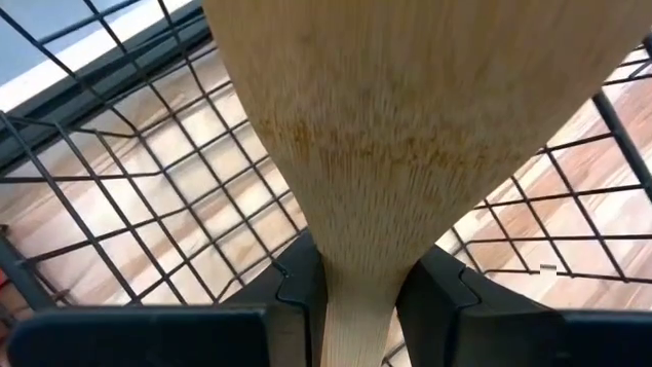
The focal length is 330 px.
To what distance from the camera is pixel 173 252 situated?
0.217 metres

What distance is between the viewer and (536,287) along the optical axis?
0.276m

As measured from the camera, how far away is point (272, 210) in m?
0.234

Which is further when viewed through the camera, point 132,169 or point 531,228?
point 531,228

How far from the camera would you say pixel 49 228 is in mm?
202

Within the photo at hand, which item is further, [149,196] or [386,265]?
[149,196]

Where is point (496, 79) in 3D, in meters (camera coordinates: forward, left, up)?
(0.048, -0.025, 0.015)

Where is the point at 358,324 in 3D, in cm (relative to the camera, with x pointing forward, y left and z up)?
(8.9, -0.9, -3.8)

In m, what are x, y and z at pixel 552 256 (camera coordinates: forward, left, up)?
(0.283, -0.196, -0.063)

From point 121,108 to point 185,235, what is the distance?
0.303 ft

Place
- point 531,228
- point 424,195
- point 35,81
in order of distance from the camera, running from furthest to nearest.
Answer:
point 531,228, point 35,81, point 424,195

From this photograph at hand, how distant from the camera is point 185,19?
21.5 centimetres

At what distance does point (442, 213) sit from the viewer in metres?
0.066

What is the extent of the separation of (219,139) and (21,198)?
0.121 m

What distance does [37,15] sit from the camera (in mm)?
209

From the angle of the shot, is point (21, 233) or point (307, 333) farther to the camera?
point (21, 233)

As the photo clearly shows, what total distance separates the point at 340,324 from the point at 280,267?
2.9 cm

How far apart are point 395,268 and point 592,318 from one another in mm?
44

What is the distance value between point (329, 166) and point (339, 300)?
1.60 inches

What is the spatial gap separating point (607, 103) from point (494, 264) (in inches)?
6.29

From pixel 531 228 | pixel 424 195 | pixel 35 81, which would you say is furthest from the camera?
pixel 531 228

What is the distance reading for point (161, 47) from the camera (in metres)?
0.213

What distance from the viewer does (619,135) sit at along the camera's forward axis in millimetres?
147
